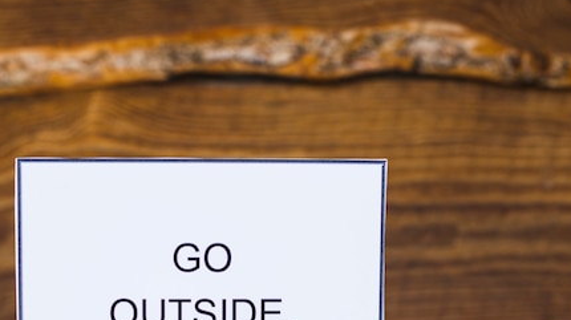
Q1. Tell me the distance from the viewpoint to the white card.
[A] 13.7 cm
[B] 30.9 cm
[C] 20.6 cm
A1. [B]

